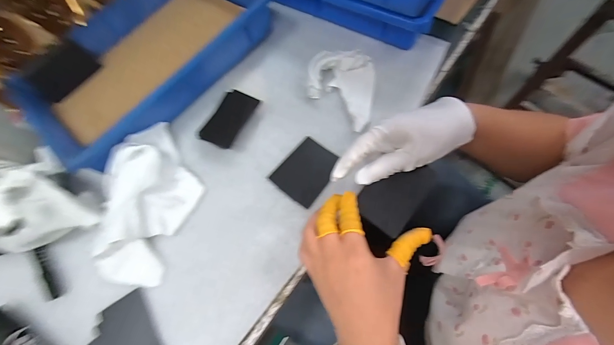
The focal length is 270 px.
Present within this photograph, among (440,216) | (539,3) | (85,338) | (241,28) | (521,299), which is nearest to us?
(521,299)

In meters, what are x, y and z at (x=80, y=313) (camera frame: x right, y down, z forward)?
(-0.266, 0.166, 0.314)

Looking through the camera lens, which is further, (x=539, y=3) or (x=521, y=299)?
(x=539, y=3)

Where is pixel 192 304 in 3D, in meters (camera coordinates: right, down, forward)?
(-0.132, 0.152, 0.309)

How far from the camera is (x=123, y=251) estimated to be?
337mm

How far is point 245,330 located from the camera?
0.976ft

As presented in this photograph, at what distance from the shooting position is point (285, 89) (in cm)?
41.4

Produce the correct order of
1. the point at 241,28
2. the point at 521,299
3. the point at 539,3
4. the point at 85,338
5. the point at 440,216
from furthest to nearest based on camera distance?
the point at 539,3 → the point at 440,216 → the point at 241,28 → the point at 85,338 → the point at 521,299

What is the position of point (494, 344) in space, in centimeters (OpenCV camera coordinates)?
(13.7, 12.6, 19.8)

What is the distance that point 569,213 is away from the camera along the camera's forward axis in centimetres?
20.8

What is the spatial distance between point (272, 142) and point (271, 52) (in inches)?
6.65

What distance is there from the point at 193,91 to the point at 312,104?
178 mm

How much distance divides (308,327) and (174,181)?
11.81 inches

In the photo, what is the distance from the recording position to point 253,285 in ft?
1.031

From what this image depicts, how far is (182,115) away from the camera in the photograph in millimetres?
400

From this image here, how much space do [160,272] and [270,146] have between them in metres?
0.209

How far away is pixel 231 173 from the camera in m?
0.374

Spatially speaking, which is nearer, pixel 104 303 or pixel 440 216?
pixel 104 303

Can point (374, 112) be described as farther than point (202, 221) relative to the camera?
Yes

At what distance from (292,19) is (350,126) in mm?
258

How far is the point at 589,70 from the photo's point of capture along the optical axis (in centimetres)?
108.6

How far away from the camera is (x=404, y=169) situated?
276 mm

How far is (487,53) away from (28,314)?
1.327m
